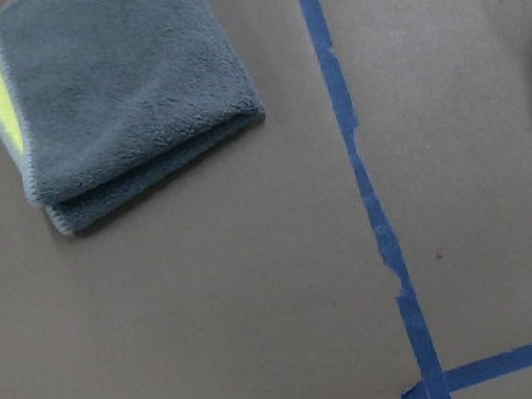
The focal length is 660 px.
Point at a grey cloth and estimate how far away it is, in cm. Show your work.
Location: (122, 87)
Edges: (3, 141), (210, 10)
Span in the image = √((210 − 3)² + (141 − 10)²) = 245 px
Real span ≈ 12.8 cm
Depth = focal length × real span ÷ span in the image = 660 × 12.8 ÷ 245 = 34.5 cm
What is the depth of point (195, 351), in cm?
32.4
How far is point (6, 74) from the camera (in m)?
0.34
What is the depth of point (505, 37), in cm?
32.1
